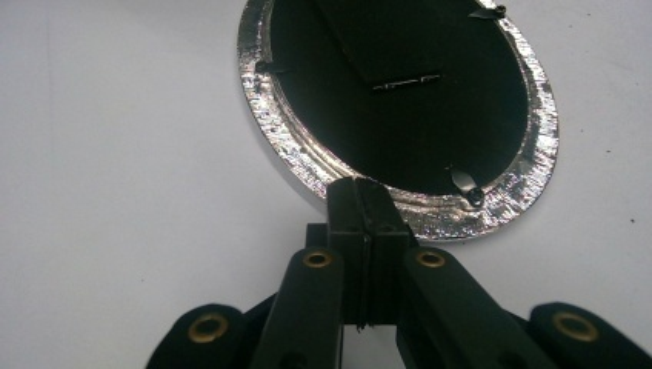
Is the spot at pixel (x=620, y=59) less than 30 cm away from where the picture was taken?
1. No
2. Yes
2

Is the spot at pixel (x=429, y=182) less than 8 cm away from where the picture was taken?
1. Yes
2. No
2

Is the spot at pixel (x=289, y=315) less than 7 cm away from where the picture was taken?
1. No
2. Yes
2

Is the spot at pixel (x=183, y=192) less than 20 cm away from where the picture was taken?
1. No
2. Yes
2

